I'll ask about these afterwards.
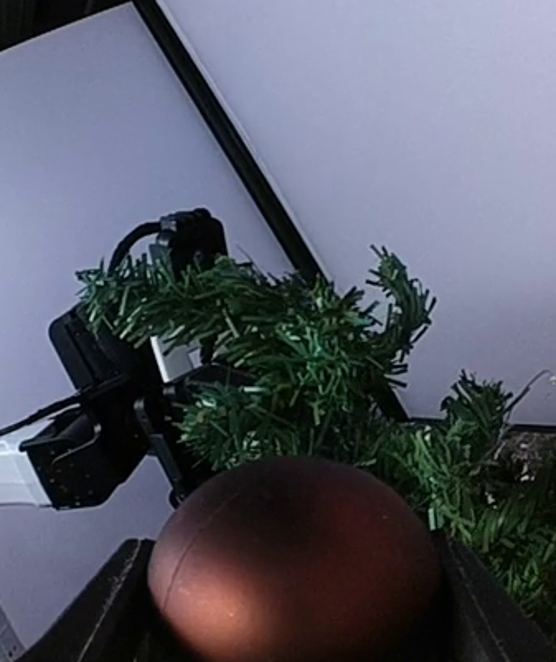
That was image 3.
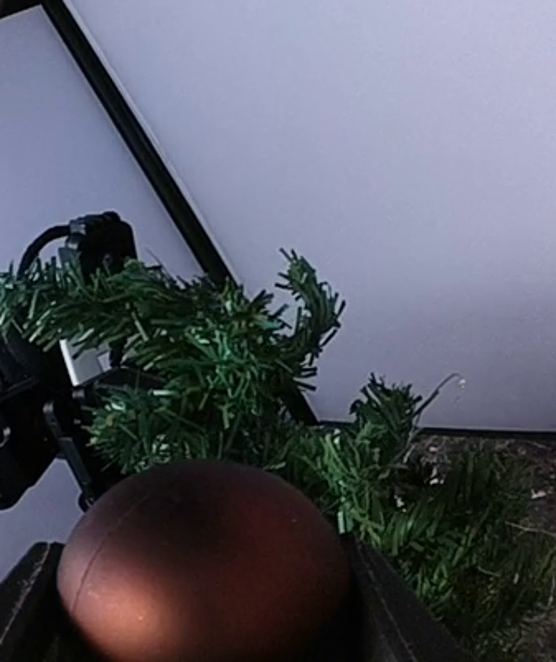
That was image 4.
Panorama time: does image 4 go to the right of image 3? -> yes
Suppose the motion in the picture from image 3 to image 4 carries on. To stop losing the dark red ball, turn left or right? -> left
